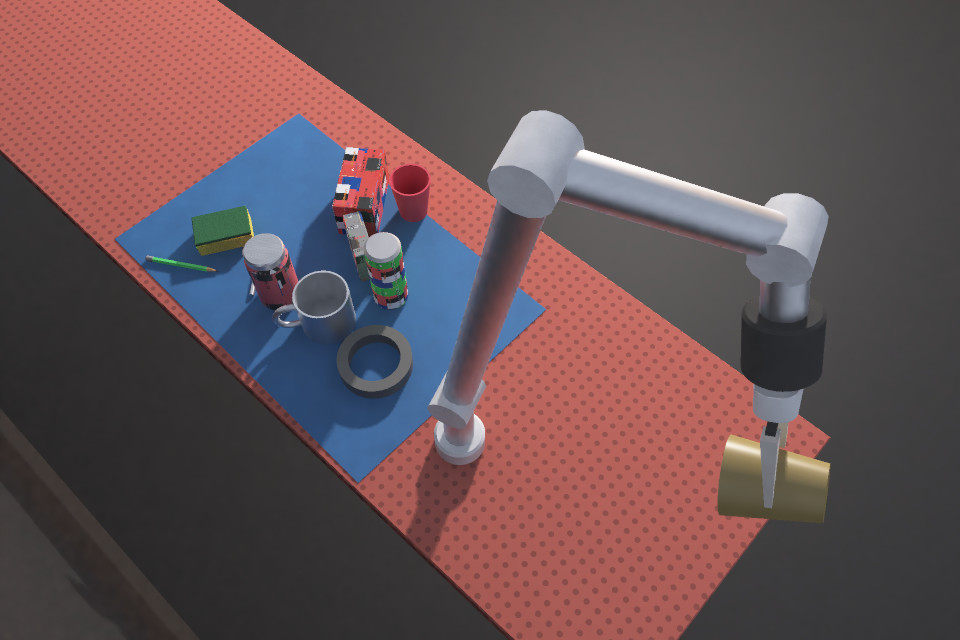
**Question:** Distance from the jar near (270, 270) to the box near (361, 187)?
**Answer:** 0.21 m

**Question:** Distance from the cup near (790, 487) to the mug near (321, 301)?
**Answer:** 0.74 m

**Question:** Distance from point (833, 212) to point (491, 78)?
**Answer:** 1.15 m

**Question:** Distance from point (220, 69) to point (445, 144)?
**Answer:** 1.12 m

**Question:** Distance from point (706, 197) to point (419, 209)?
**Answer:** 0.74 m

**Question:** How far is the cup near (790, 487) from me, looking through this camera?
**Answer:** 0.81 m

